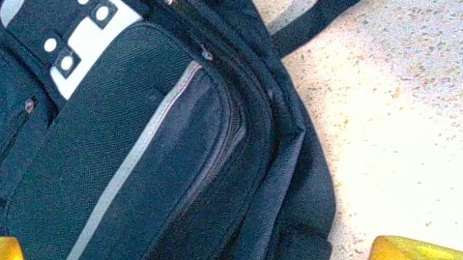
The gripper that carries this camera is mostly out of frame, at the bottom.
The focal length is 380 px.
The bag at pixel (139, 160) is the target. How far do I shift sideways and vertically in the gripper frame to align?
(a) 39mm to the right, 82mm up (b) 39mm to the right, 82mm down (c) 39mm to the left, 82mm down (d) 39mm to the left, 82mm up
c
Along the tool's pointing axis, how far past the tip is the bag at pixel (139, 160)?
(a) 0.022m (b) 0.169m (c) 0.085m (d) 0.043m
b
